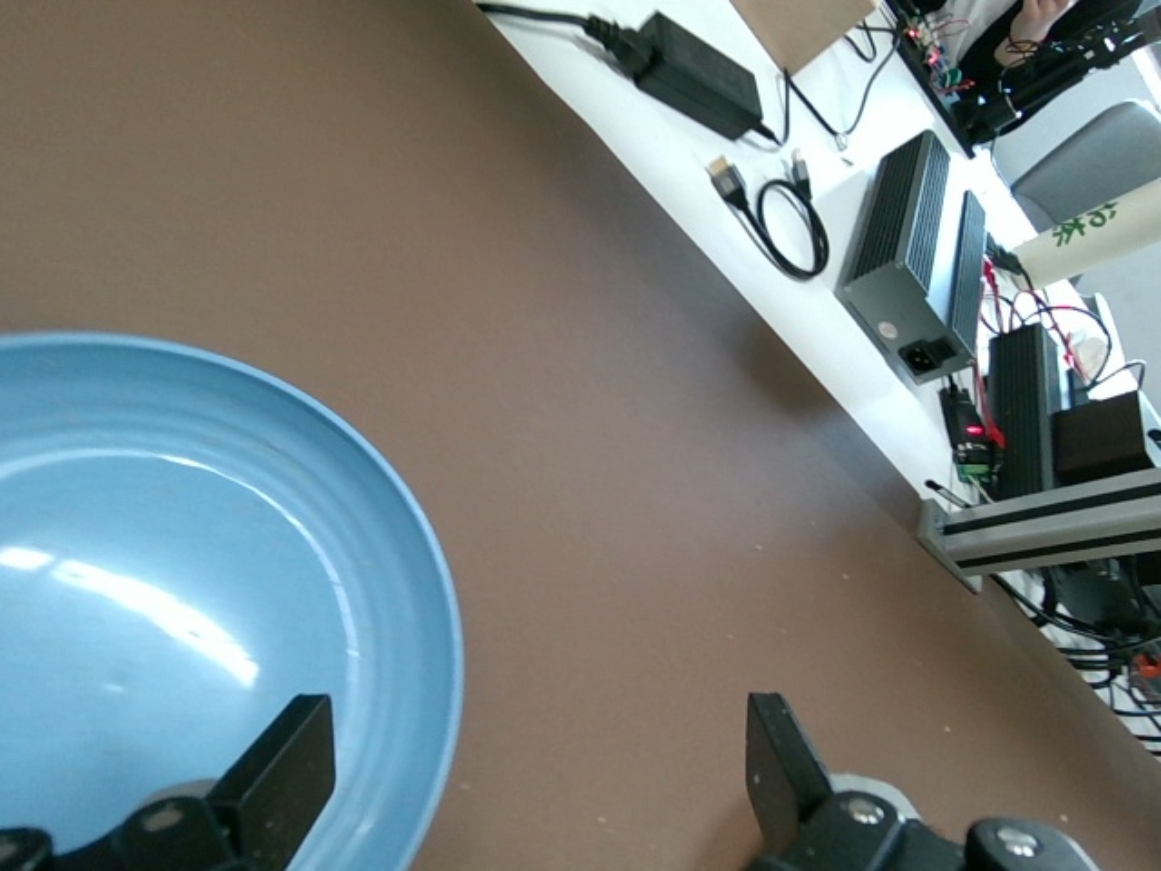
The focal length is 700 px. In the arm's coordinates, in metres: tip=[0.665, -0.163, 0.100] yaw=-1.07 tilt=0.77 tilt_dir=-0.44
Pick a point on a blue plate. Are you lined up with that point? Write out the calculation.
Blue plate: pixel (214, 554)
Going straight down, the gripper lands at: (379, 704)
Error right in the image ≈ -0.056 m
Error up in the image ≈ 0.047 m
Image right, in the arm's axes = (cos(yaw), sin(yaw)) = (cos(-1.07), sin(-1.07)) = (0.480, -0.877)
Image up, in the arm's axes = (-sin(yaw), cos(yaw)) = (0.877, 0.480)
Move = error right × image right + error up × image up = -0.056 × (0.480, -0.877) + 0.047 × (0.877, 0.480) = (0.014, 0.072) m
Goal = tip + move = (0.665, -0.163) + (0.014, 0.072) = (0.679, -0.091) m
Length of the move = √(0.014² + 0.072²) = 0.073 m
Lined up (within 0.02 m)? 0.073 ≥ 0.02, so no
